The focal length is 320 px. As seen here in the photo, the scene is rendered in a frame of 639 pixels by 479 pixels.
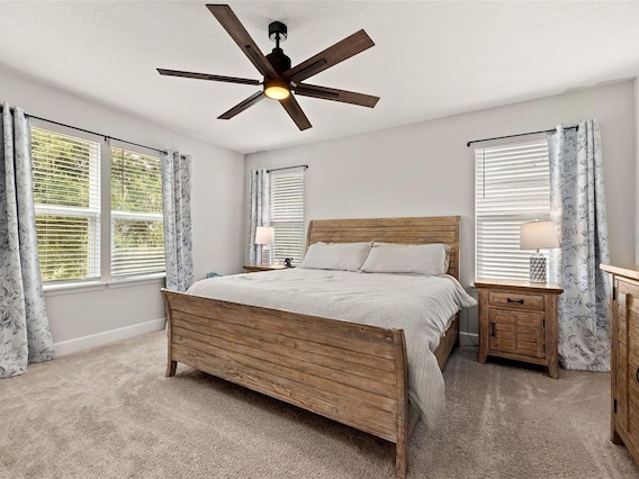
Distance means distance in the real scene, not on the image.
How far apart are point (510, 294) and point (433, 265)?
0.68m

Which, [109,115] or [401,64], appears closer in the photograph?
[401,64]

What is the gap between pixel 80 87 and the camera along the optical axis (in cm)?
294

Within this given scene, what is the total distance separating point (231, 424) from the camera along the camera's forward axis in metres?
1.93

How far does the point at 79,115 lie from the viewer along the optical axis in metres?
3.18

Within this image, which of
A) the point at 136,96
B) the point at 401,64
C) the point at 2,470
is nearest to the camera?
the point at 2,470

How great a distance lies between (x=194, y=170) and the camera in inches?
175

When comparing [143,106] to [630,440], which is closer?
[630,440]

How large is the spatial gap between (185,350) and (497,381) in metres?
2.50

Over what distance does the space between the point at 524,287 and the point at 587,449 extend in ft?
4.36

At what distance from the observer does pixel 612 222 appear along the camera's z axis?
3.06 metres

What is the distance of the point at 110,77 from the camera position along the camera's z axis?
2.76 metres

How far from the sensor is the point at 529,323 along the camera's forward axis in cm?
286

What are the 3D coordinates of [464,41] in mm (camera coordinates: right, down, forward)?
(1014, -1399, 2322)

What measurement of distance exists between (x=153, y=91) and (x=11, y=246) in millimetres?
1832

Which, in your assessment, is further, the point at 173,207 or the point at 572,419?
the point at 173,207

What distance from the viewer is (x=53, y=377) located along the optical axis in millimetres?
2525

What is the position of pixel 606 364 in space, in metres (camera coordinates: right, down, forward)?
(2.47, 1.08, 2.89)

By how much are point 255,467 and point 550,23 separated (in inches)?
124

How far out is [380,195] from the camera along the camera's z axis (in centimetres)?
417

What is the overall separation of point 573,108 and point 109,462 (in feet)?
14.8

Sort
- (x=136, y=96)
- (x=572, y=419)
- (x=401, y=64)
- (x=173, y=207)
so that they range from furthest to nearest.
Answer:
(x=173, y=207) > (x=136, y=96) > (x=401, y=64) > (x=572, y=419)

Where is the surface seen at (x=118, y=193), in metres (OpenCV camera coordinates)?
(-2.29, -0.52, 3.58)
